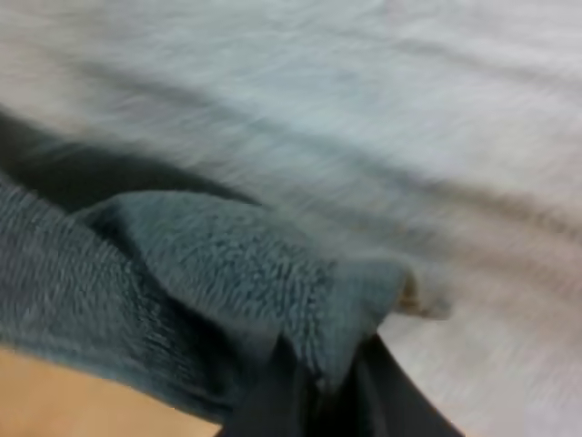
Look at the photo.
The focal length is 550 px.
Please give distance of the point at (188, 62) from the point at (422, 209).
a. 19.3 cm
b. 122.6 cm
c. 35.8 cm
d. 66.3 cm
a
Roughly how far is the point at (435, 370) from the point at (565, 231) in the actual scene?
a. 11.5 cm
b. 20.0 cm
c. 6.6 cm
a
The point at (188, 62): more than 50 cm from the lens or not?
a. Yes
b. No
b
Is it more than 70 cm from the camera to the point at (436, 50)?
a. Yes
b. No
b
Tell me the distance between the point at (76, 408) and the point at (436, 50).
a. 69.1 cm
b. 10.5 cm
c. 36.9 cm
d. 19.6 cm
c
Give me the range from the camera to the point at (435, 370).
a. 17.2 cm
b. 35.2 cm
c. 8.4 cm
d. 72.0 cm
b
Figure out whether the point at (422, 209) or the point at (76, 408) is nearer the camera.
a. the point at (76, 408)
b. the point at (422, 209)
b
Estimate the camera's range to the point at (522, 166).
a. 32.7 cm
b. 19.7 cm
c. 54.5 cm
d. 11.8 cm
a
